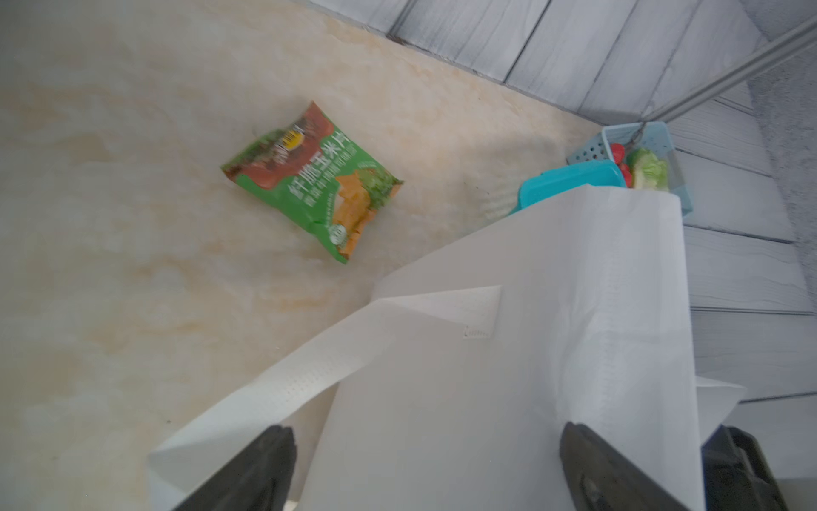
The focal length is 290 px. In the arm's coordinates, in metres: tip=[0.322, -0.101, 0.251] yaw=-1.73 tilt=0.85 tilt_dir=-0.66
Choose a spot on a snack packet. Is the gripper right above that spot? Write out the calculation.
Snack packet: at (304, 169)
Spot straight below the gripper: (309, 376)
Gap right in the image ~ -0.026 m
Gap up in the image ~ 0.195 m
Image right, in the arm's axes = (cos(yaw), sin(yaw)) = (cos(-1.73), sin(-1.73)) = (-0.159, -0.987)
Image up, in the arm's axes = (-sin(yaw), cos(yaw)) = (0.987, -0.159)
Move = gap right * image right + gap up * image up = -0.026 * (-0.159, -0.987) + 0.195 * (0.987, -0.159) = (0.197, -0.005) m
New position = tip + move = (0.322, -0.101) + (0.197, -0.005) = (0.519, -0.106) m
Length of the move = sqrt(0.197**2 + (-0.005)**2) = 0.197 m
Lined up (within 0.02 m)? 0.197 >= 0.02, so no
